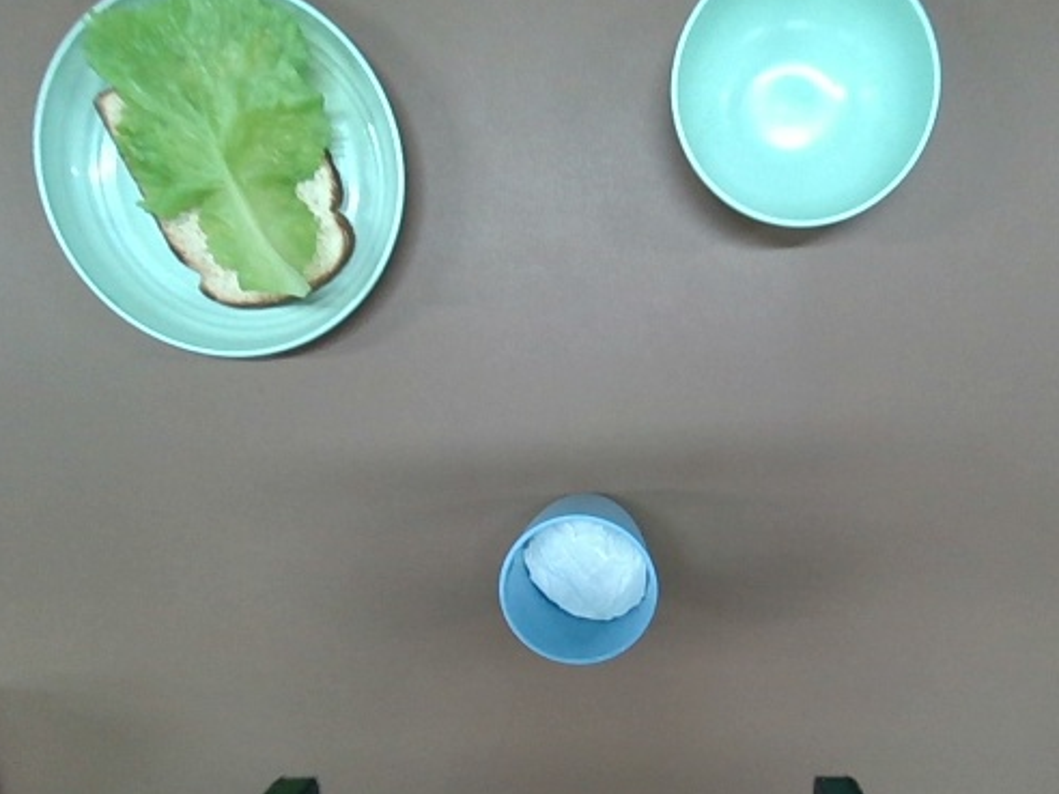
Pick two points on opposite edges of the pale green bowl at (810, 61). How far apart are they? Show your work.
True span ≈ 13.4 cm
Edges: (672, 91), (939, 91)
Apparent span = 939 - 672 = 267 px
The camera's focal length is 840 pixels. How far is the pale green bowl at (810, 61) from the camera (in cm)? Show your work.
Distance = focal length · true span / apparent span = 840 · 13.4 / 267 = 42.2 cm
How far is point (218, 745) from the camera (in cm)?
54.5
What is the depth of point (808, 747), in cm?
54.7
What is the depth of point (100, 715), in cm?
54.0
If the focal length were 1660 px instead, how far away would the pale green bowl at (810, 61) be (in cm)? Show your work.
Distance = focal length · true span / apparent span = 1660 · 13.4 / 267 = 83.3 cm
